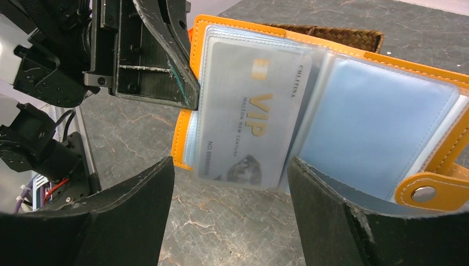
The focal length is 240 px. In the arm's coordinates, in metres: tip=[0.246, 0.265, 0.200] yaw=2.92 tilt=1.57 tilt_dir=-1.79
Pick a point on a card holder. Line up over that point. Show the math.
Card holder: at (425, 118)
Spot straight below the gripper: (232, 164)
Gap right in the image ≈ 0.105 m
Gap up in the image ≈ -0.001 m
Image right, in the arm's axes = (cos(yaw), sin(yaw)) = (cos(2.92), sin(2.92)) = (-0.976, 0.220)
Image up, in the arm's axes = (-sin(yaw), cos(yaw)) = (-0.220, -0.976)
Move = gap right × image right + gap up × image up = 0.105 × (-0.976, 0.220) + (-0.001) × (-0.220, -0.976) = (-0.102, 0.024) m
Target = tip + move = (0.246, 0.265) + (-0.102, 0.024) = (0.144, 0.289) m
Distance to move = √((-0.102)² + 0.024²) = 0.105 m
Lined up already (within 0.02 m)? 0.105 ≥ 0.02, so no
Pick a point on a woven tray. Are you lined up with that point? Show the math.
Woven tray: at (365, 40)
Spot straight below the gripper: (232, 164)
Gap right in the image ≈ 0.183 m
Gap up in the image ≈ 0.264 m
Image right, in the arm's axes = (cos(yaw), sin(yaw)) = (cos(2.92), sin(2.92)) = (-0.976, 0.220)
Image up, in the arm's axes = (-sin(yaw), cos(yaw)) = (-0.220, -0.976)
Move = gap right × image right + gap up × image up = 0.183 × (-0.976, 0.220) + 0.264 × (-0.220, -0.976) = (-0.237, -0.217) m
Target = tip + move = (0.246, 0.265) + (-0.237, -0.217) = (0.009, 0.048) m
Distance to move = √((-0.237)² + (-0.217)²) = 0.321 m
Lined up (within 0.02 m)? 0.321 ≥ 0.02, so no
